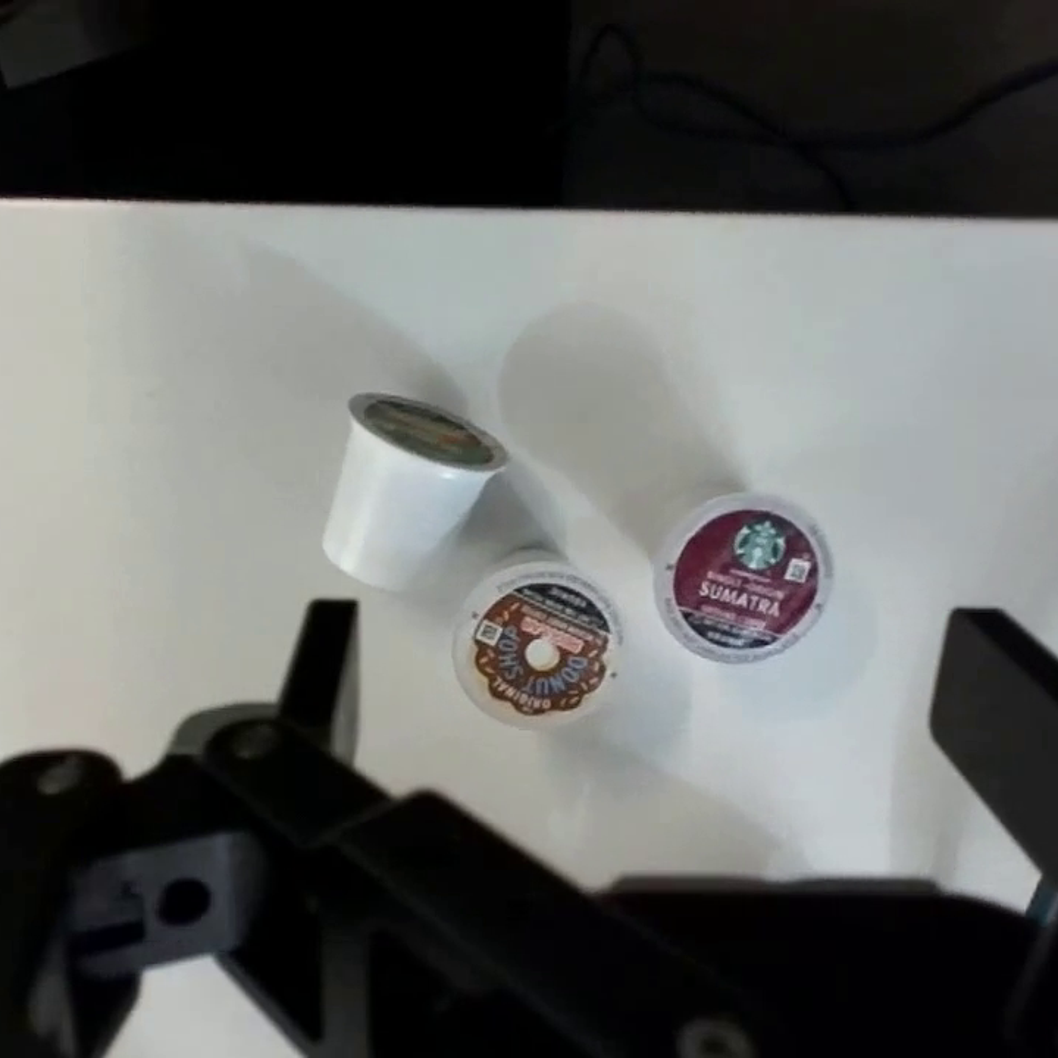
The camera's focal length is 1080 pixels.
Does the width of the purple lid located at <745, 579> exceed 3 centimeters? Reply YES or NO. YES.
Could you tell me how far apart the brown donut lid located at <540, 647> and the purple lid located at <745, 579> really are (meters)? I'd say 0.062 meters.
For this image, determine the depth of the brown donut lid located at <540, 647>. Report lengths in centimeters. 31.7 centimeters from the camera.
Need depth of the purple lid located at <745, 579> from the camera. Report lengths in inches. About 12.2 inches from the camera.
